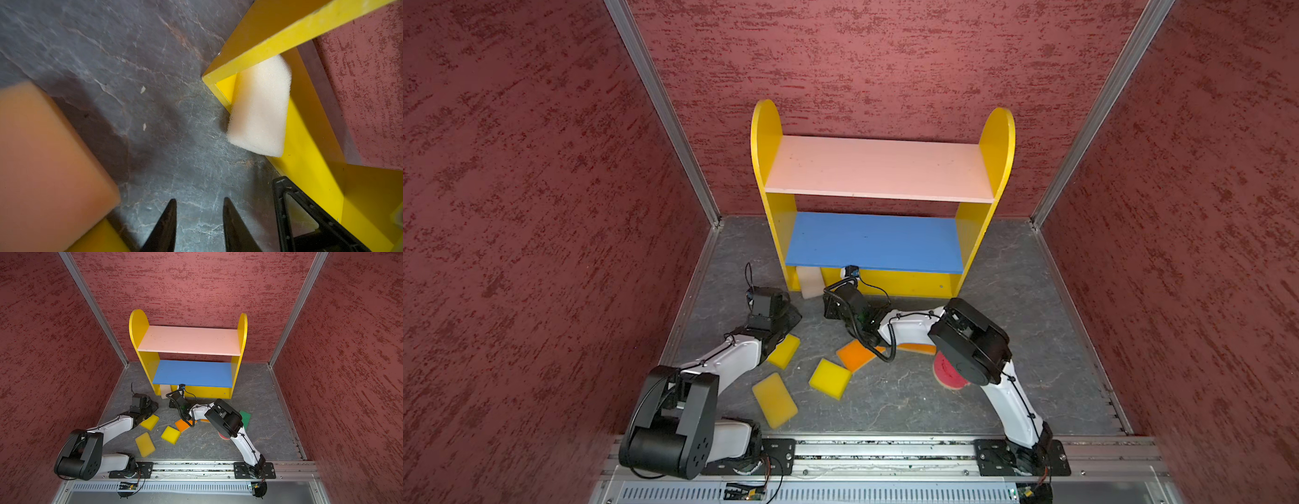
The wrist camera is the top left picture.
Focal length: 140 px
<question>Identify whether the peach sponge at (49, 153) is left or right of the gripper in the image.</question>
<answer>left</answer>
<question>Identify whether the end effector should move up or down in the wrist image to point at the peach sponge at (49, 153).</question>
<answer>up</answer>
